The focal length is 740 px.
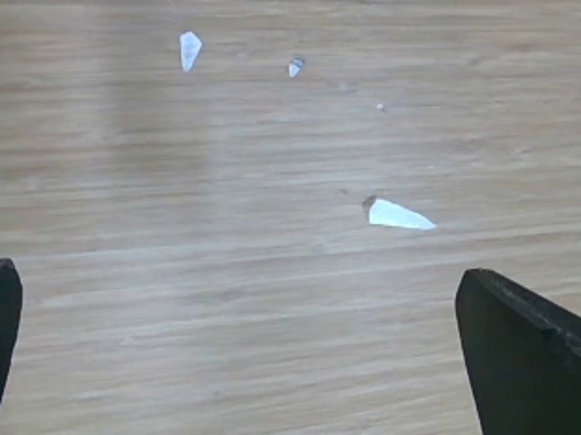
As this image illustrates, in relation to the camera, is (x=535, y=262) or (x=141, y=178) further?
(x=535, y=262)

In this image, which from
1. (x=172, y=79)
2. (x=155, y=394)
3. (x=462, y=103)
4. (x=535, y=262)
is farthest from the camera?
(x=535, y=262)

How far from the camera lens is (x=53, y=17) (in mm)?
286

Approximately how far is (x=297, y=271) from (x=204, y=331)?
50 mm

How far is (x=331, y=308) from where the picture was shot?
0.35 metres

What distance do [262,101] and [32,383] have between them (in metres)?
0.16

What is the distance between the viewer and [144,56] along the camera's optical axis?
0.30 metres

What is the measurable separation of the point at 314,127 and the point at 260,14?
0.182ft

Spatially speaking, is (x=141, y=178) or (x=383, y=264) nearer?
(x=141, y=178)

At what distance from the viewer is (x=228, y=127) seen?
1.039 ft

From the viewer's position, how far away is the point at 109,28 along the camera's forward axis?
29.4cm

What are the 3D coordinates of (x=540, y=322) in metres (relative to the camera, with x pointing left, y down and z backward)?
(-0.038, 0.016, -0.112)

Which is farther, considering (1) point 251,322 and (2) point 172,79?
(1) point 251,322

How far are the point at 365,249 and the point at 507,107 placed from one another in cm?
9.8

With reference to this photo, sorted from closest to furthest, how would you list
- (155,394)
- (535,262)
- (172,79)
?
1. (172,79)
2. (155,394)
3. (535,262)

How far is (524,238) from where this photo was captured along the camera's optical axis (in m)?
0.37

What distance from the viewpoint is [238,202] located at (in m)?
0.32

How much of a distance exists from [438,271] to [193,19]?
0.17 metres

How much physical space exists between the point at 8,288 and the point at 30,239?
0.557ft

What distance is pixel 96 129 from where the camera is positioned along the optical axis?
0.982 feet

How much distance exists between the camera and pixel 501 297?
0.416ft

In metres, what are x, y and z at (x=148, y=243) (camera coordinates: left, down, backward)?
(0.061, 0.011, -0.315)

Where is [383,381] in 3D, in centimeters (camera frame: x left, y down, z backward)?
(-4.5, 8.0, -36.4)
